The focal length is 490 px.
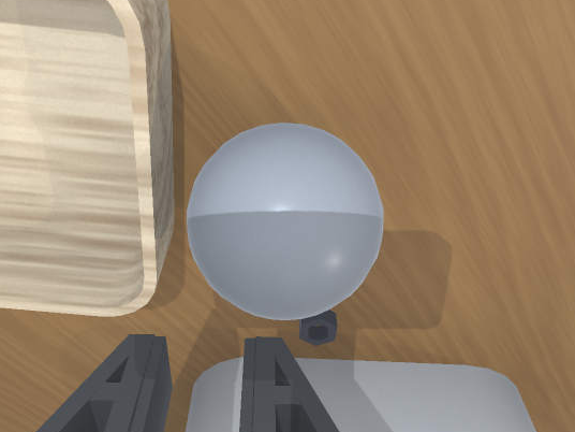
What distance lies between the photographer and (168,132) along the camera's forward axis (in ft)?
0.434

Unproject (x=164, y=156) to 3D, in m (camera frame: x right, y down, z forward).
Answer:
(-0.033, -0.016, 0.129)

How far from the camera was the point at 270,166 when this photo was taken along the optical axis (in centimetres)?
10.4

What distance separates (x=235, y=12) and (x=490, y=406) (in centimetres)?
16.2

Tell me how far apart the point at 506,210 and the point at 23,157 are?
5.74 inches

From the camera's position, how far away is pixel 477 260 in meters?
0.166

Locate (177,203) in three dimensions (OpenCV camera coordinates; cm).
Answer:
(-3.5, -0.4, 15.2)

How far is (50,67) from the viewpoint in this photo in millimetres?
124

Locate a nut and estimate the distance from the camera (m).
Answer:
(319, 331), 0.183 m

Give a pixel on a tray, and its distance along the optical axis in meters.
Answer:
(45, 133), 0.135 meters

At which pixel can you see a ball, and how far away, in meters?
(284, 220), 0.101 meters

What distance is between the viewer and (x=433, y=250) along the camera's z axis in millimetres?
164

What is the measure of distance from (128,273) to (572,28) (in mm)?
139

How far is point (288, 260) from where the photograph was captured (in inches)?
4.02

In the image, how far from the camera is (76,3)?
0.377 ft

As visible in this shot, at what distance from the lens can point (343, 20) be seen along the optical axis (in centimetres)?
12.1

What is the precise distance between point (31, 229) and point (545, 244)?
16.6 cm
